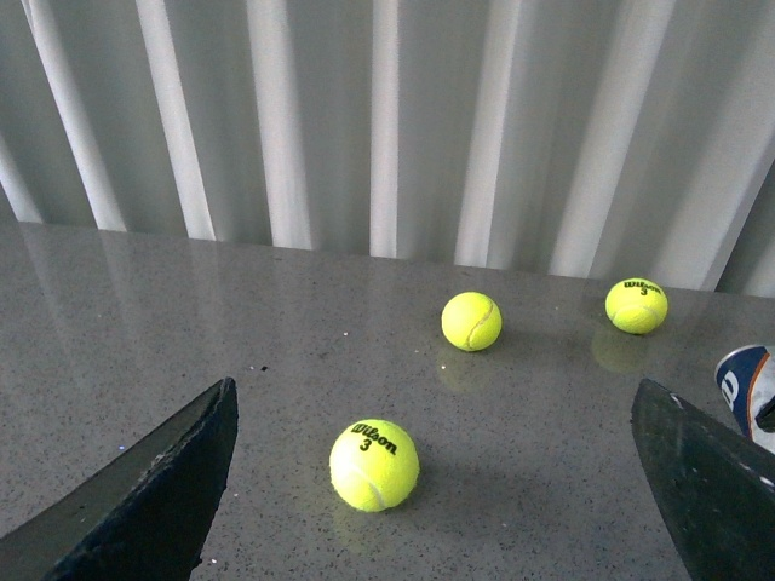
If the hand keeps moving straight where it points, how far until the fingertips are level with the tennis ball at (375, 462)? The tennis ball at (375, 462): 16.1 centimeters.
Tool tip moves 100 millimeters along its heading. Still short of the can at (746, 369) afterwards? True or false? true
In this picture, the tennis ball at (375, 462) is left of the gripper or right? left
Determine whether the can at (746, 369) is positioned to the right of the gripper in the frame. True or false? true
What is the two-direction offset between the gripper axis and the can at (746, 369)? Move the gripper 28.8 centimeters to the right and 17.9 centimeters down.
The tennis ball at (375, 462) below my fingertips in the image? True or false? True.
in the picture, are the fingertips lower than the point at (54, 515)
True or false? False.
